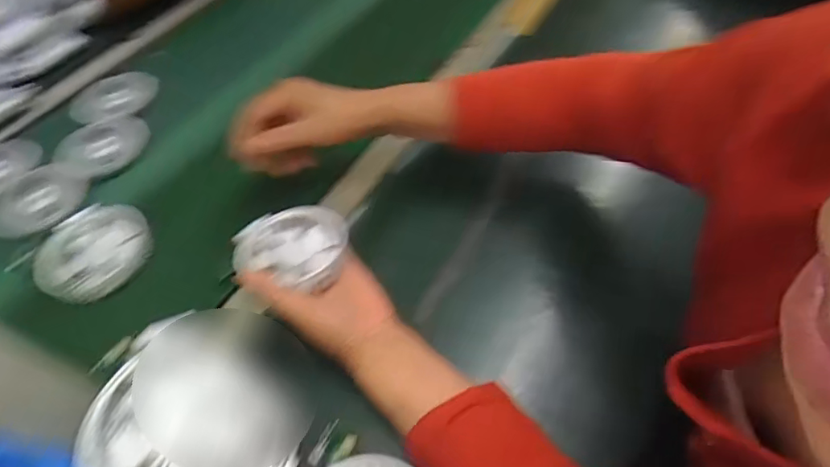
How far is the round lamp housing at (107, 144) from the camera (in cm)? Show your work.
Edges: (52, 161), (150, 137)
Actual size: about 12.3 cm
Size in the image = sqrt((150 - 52)^2 + (161 - 137)^2) = 101 px
Focal length: about 500 px
Depth = focal length * actual size / size in the image = 500 * 12.3 / 101 = 60.9 cm
